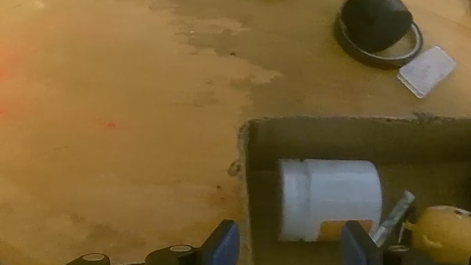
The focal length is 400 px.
- Swinging the camera to the right, is the white jar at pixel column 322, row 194 lost from view later or earlier than the middle of the current shot?
A) later B) earlier
- A) later
- Is the horizontal gap from the white jar to the left edge bigger than half the image width?
A) yes B) no
- A) yes
- Suppose two grippers wait at opposite side edges of the image. Which one, right or left, has the shorter reach to the cardboard box at pixel column 431, row 158?
A) left B) right
- B) right
